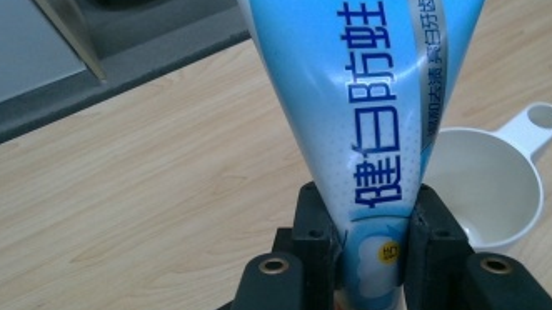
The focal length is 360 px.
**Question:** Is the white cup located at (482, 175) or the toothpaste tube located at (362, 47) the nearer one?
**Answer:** The toothpaste tube.

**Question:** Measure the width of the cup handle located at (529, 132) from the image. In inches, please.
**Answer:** 0.9 inches.

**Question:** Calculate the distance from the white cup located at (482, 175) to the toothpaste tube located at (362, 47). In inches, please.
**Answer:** 7.0 inches.

